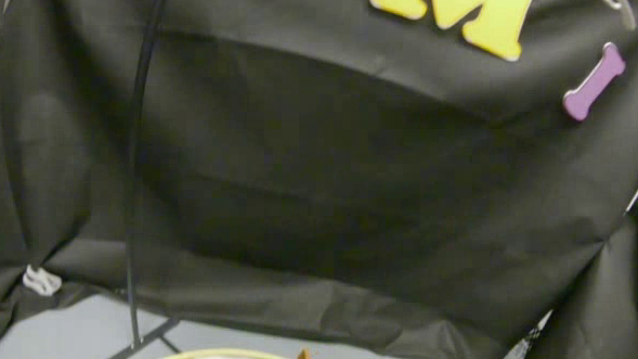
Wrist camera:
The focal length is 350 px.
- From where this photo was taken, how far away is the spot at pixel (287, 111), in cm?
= 69.0
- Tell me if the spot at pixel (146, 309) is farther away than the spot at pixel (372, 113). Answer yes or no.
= Yes.
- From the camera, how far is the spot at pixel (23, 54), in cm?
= 54.9
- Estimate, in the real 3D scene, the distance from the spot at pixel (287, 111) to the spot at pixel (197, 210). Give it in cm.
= 34.7
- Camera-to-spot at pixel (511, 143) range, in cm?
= 73.8
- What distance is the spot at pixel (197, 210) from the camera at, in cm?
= 79.3
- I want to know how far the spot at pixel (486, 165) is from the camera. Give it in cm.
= 76.4
